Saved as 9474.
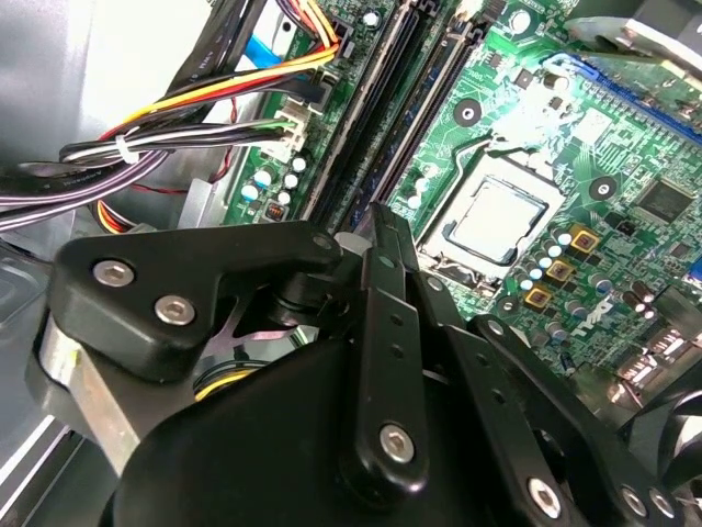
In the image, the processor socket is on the right.
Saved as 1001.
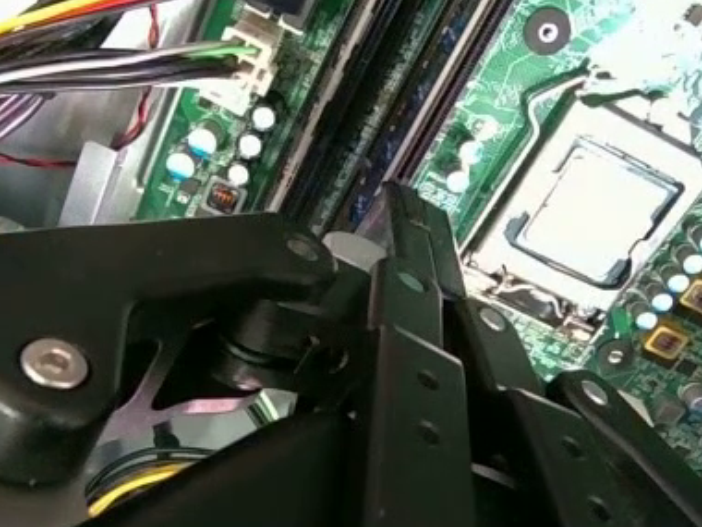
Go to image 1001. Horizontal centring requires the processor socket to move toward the left.
